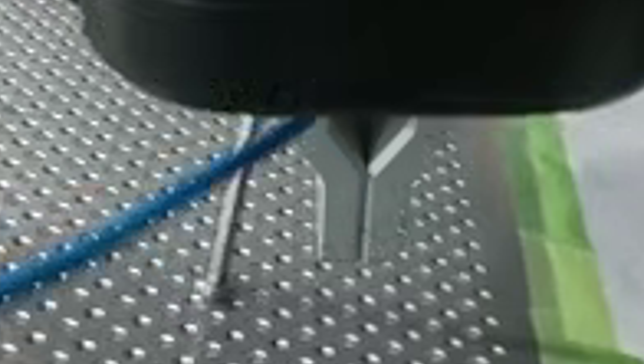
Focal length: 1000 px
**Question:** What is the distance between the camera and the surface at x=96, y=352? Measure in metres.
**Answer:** 0.397 m

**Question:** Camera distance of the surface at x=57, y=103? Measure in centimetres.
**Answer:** 54.9 cm

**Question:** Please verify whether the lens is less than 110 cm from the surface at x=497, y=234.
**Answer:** Yes

